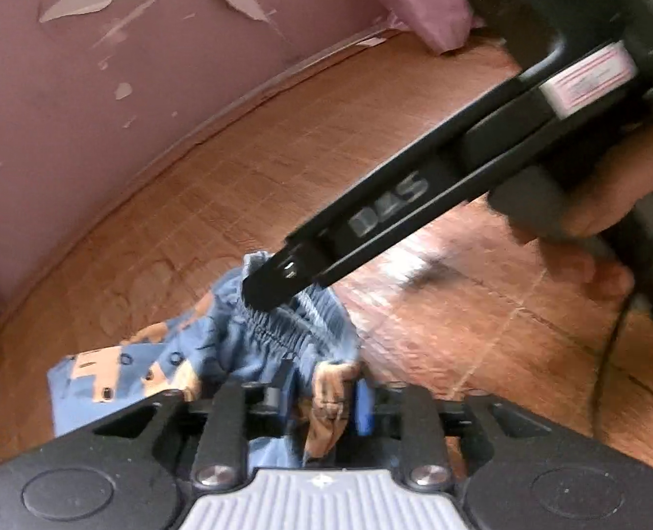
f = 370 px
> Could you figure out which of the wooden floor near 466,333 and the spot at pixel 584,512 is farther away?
the wooden floor near 466,333
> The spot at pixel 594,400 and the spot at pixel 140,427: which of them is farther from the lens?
the spot at pixel 594,400
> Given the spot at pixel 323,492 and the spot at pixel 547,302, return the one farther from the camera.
the spot at pixel 547,302
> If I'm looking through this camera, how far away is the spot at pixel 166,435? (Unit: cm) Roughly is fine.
7 cm
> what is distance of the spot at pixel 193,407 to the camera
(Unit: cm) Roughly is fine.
9 cm
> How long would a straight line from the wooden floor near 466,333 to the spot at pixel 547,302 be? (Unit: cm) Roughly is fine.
5 cm
